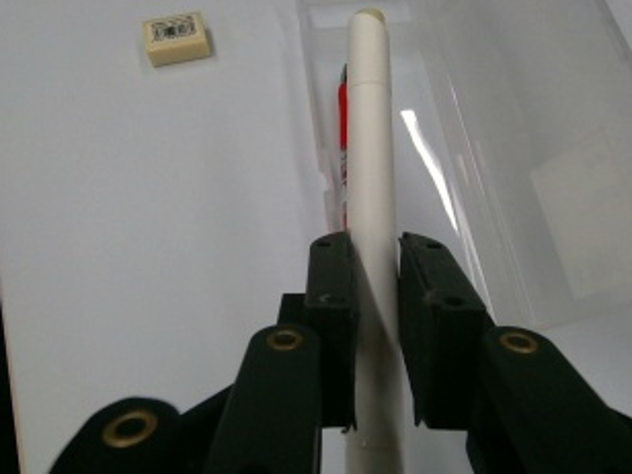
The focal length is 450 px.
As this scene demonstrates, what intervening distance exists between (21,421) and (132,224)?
0.091 m

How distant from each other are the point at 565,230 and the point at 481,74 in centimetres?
10.8

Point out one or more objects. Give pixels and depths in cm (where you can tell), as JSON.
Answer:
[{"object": "white pen", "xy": [370, 144], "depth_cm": 9.5}, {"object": "small cream eraser", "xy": [175, 40], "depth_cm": 23.9}, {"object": "clear plastic pencil case", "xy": [553, 152]}, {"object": "red pen", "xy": [341, 122]}]

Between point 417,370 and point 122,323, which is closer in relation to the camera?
point 417,370

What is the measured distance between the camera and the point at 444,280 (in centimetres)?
7.4

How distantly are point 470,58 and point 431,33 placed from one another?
0.032m

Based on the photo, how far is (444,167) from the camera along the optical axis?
224mm

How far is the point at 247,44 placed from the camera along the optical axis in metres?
0.254

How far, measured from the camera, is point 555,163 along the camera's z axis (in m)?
0.171

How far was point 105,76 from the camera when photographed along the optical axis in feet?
0.805

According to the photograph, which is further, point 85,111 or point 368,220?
point 85,111

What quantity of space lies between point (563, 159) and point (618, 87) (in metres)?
0.031

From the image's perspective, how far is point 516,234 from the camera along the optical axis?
0.690 feet

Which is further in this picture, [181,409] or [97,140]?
[97,140]

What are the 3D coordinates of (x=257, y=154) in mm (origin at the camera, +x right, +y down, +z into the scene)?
(-29, -42, 227)

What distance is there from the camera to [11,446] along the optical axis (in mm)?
279

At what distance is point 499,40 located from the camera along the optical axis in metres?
0.213

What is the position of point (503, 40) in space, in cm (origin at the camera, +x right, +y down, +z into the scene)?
(9.0, -9.4, 21.0)
